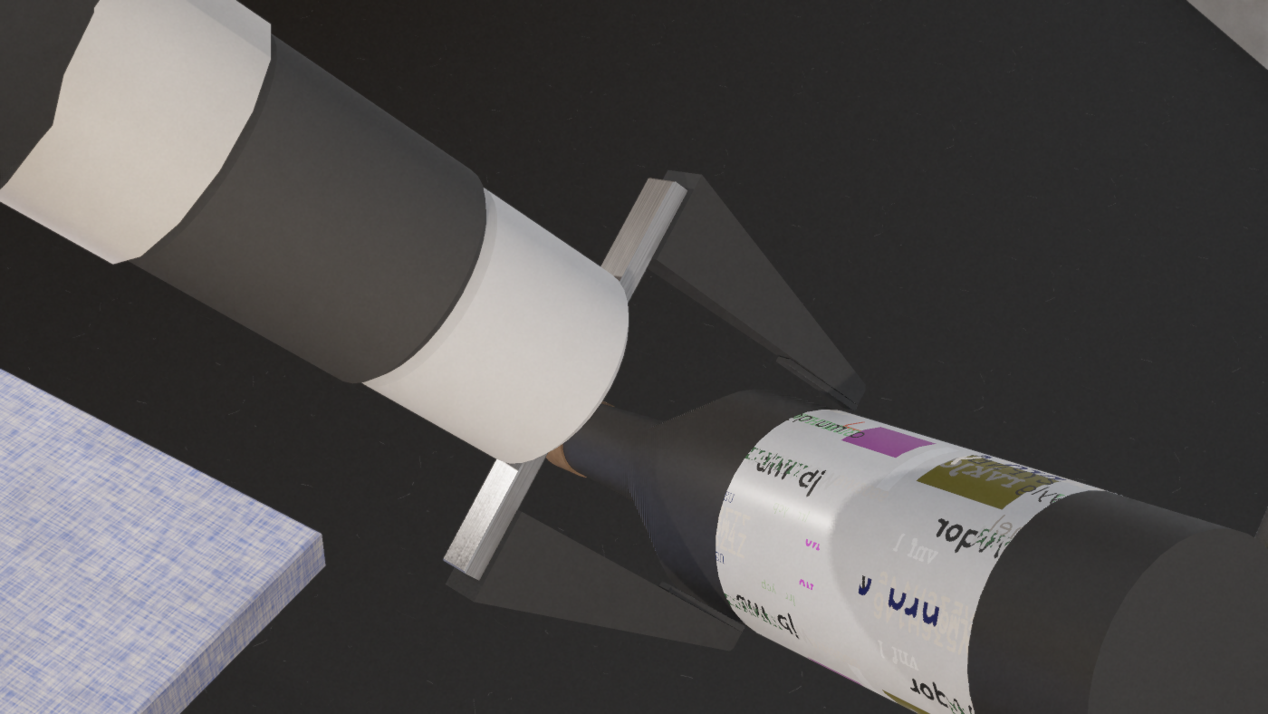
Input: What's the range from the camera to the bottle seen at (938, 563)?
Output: Close to 17.4 inches.
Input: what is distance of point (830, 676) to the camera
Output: Maybe 72.0 inches.
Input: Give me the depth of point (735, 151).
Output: It's about 100.4 inches away.
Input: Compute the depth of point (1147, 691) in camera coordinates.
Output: About 16.0 inches.
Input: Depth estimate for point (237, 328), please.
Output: Maybe 86.9 inches.
